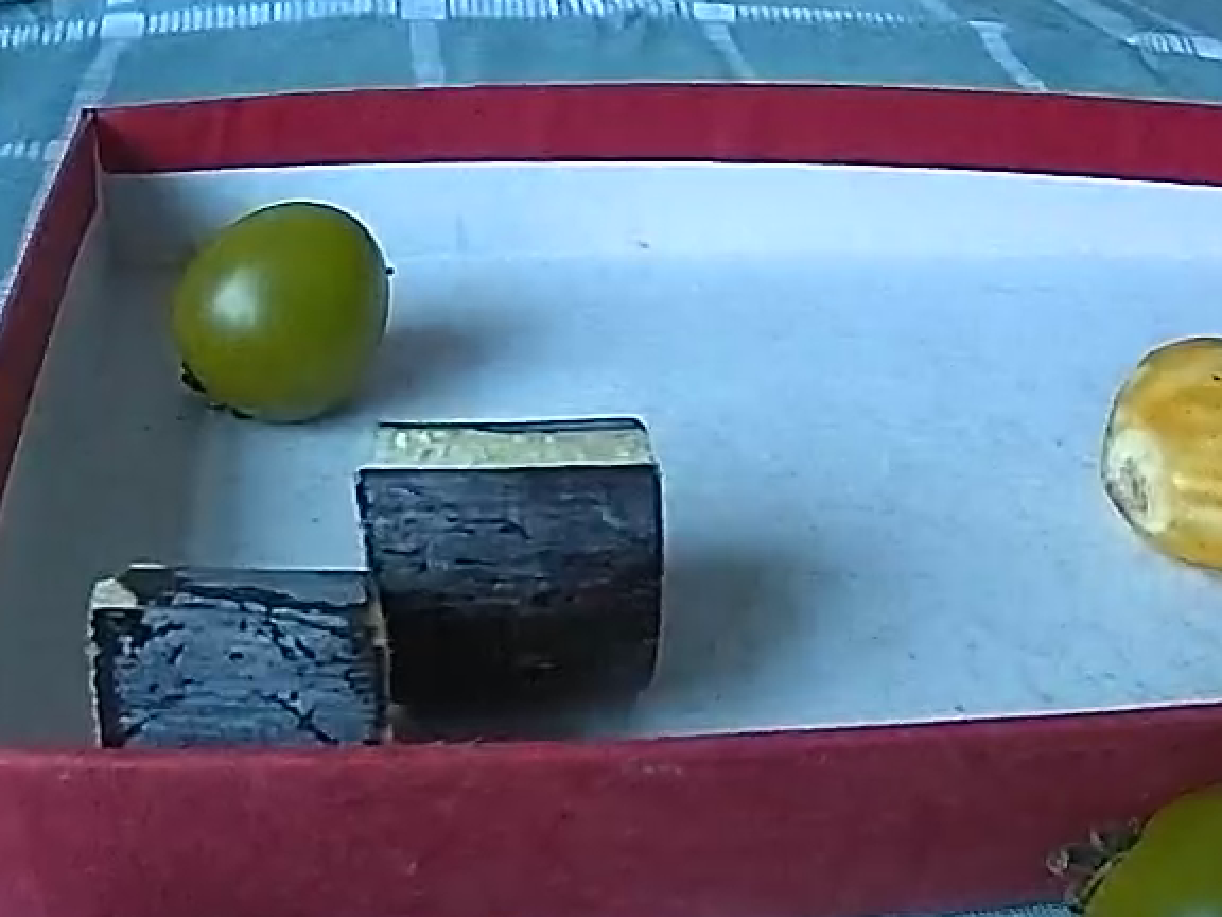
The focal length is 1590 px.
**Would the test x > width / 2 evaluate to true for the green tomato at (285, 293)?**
no

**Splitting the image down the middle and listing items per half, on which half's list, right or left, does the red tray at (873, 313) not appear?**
left

